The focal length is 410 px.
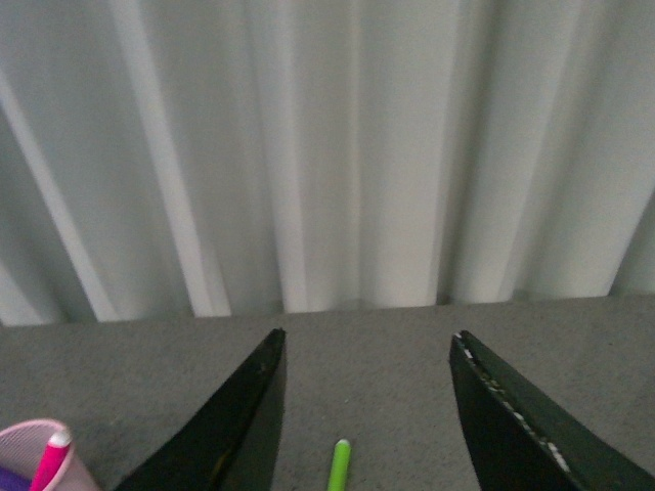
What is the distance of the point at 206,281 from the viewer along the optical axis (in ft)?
1.894

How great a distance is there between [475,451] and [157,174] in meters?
0.493

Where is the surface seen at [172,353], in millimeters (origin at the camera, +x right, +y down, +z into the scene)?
(-215, 143, 563)

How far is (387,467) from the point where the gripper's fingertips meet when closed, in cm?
38.0

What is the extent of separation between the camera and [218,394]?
2.95 inches

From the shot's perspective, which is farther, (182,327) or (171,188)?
(182,327)

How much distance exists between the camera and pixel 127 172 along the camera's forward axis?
0.535 meters

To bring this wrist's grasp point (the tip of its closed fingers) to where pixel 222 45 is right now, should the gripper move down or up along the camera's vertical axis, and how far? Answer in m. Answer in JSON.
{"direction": "up", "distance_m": 0.249}

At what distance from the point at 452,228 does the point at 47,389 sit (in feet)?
1.923

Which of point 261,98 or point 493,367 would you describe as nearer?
point 493,367

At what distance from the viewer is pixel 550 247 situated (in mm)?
624

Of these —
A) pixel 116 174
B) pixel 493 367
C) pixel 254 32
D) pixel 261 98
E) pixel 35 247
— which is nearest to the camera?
pixel 493 367

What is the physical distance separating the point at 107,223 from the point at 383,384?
418 millimetres

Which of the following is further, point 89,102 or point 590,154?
point 590,154

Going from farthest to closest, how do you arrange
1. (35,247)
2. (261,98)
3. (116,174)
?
1. (35,247)
2. (116,174)
3. (261,98)

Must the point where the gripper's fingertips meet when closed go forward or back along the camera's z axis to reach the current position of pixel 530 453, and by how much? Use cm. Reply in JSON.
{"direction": "back", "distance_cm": 3.5}

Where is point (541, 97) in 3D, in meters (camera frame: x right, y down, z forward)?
(0.241, -0.172, 0.453)

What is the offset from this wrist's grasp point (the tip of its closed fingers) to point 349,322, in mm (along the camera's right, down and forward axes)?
(25, 85, 508)

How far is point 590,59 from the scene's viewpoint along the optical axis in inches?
18.09

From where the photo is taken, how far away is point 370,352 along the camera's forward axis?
55.6cm

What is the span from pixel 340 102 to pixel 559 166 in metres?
0.305

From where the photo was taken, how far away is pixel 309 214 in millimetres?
528

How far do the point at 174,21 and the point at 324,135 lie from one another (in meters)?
0.195

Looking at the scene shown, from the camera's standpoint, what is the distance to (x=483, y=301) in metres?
0.640

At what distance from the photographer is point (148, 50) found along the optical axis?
396 millimetres

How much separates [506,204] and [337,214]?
0.736ft

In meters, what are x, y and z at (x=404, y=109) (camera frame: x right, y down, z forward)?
(0.089, -0.162, 0.469)
